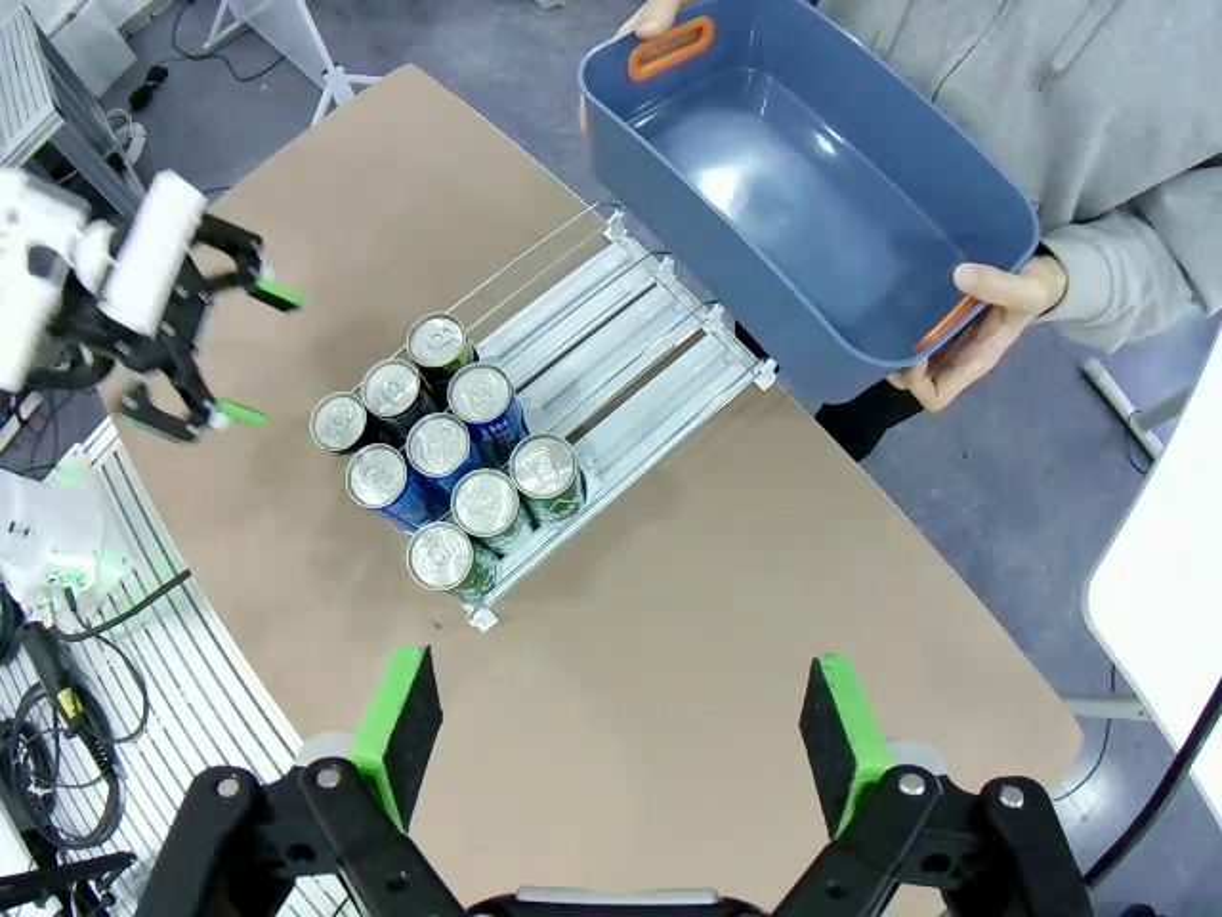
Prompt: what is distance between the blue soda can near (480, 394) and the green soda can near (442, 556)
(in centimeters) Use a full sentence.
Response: The vector from the blue soda can near (480, 394) to the green soda can near (442, 556) has a length of 13 cm.

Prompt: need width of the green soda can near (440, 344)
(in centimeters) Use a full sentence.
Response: A grasp on the green soda can near (440, 344) requires a jaw opening of about 5 cm.

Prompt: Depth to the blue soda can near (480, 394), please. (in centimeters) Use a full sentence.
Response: Looking through the camera, the blue soda can near (480, 394) is about 53 cm away.

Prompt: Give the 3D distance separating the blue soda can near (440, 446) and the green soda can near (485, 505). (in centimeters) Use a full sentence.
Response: The segment joining the blue soda can near (440, 446) and the green soda can near (485, 505) has a length of 6 cm.

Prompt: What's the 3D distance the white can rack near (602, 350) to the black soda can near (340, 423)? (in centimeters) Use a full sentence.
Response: Measured point to point, the white can rack near (602, 350) and the black soda can near (340, 423) are 27 cm apart.

